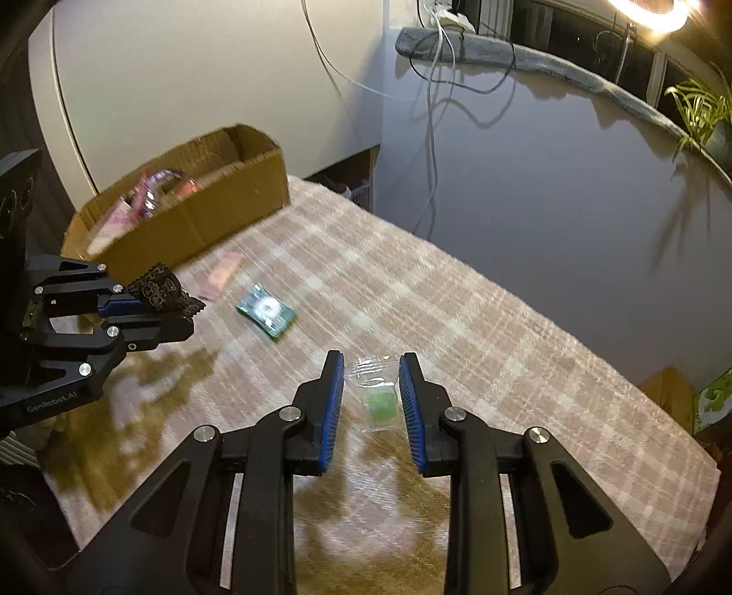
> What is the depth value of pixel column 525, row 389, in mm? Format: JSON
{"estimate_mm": 155}
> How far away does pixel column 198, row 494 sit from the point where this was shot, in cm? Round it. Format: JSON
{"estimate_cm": 4}
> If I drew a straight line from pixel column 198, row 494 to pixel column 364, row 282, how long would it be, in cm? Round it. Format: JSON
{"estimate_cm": 18}
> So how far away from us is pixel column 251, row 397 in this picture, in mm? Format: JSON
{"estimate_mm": 155}
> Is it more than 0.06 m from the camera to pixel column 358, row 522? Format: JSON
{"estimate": true}
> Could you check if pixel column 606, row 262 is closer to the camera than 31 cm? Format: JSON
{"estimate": false}
